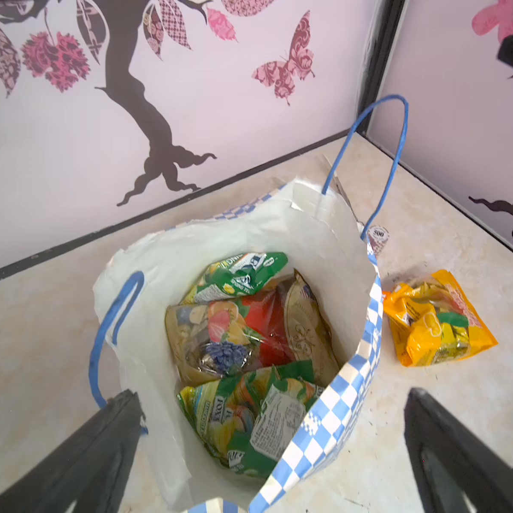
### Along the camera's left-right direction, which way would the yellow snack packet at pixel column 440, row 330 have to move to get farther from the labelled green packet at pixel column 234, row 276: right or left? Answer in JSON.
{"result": "right"}

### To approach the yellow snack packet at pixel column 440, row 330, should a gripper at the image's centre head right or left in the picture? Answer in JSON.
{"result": "right"}

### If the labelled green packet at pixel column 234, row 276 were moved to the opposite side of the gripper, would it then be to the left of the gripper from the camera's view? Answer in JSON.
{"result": "no"}

